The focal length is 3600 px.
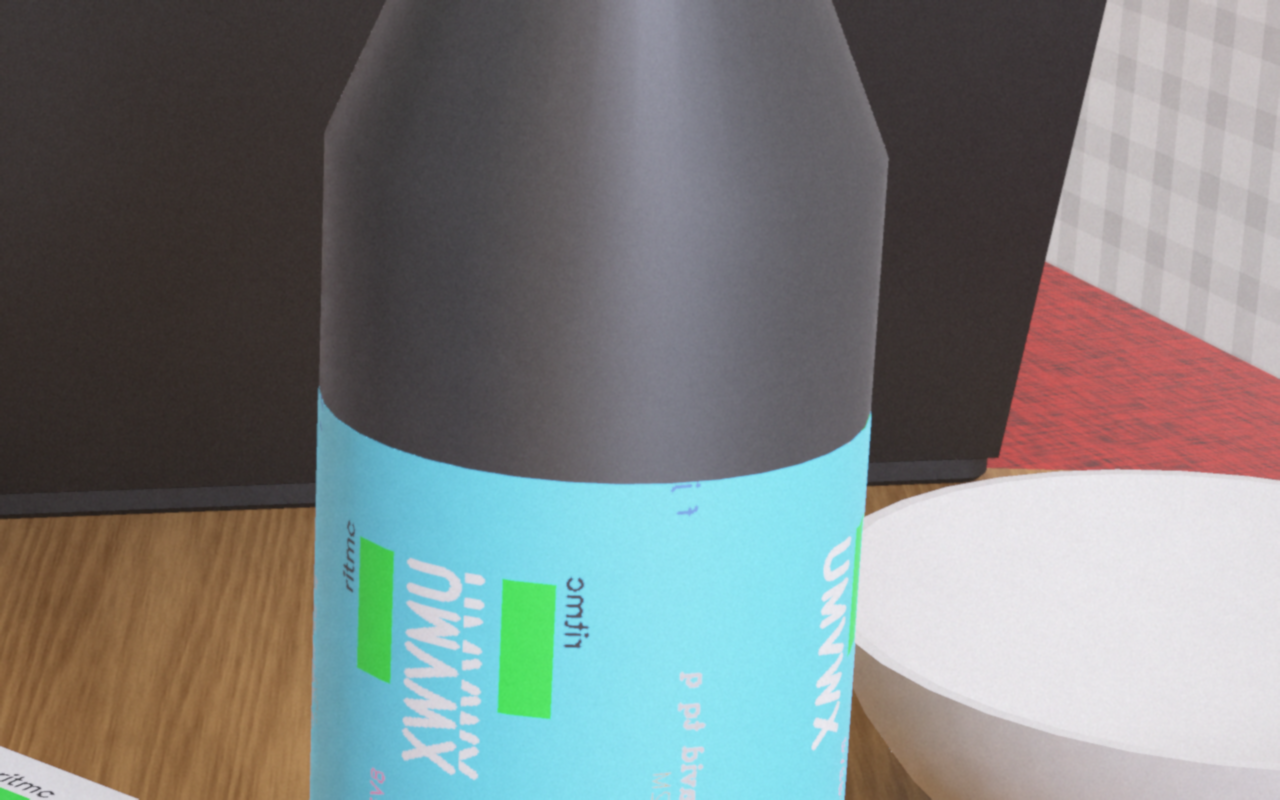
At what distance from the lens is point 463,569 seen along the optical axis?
46.9cm

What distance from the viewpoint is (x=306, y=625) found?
2.681 feet

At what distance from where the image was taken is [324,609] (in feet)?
1.620

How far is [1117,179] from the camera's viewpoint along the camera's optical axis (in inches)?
52.61

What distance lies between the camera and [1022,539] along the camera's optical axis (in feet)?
2.534

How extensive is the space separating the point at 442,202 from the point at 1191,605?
0.358 meters

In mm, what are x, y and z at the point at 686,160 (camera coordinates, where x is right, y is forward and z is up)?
(6, 453, 30)

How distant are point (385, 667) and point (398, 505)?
0.023 m

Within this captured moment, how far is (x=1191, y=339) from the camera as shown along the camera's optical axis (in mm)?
1077

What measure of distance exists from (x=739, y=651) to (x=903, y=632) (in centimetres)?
27.2

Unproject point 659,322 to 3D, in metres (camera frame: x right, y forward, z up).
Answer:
(0.002, 0.456, 0.010)

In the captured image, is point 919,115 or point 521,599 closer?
point 521,599

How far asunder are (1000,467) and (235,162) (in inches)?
9.43

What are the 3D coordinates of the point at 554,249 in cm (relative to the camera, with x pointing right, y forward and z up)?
(-1.1, 45.3, 1.9)

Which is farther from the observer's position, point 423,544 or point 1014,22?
point 1014,22

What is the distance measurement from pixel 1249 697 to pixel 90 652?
253 millimetres

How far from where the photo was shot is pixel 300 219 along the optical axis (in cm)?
83.8

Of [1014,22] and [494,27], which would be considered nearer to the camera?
[494,27]

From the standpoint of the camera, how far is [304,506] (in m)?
0.891

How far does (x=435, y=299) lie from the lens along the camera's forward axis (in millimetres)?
461
